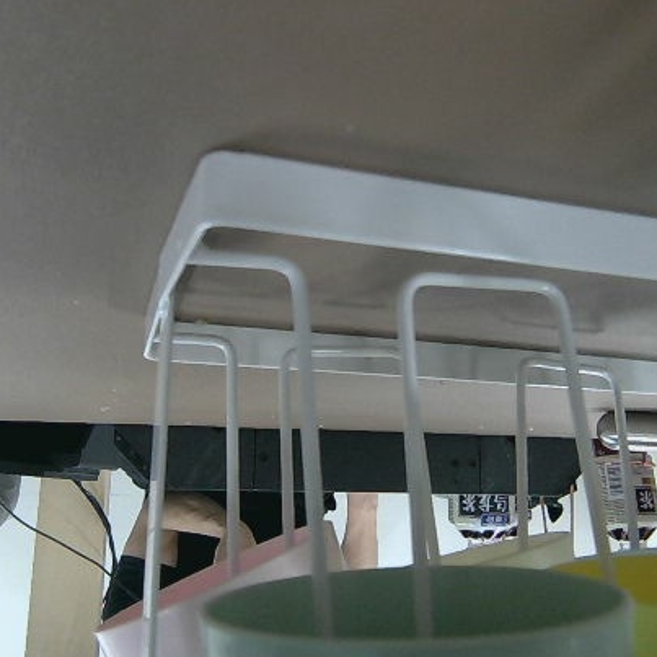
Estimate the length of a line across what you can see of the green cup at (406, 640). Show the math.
Physical span ~ 6.8 cm
Edge pixels: (204, 640), (633, 640)
Span in pixels = 633 - 204 = 429 px
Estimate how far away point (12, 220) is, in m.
0.173
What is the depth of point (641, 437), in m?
0.466
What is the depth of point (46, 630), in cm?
107.2
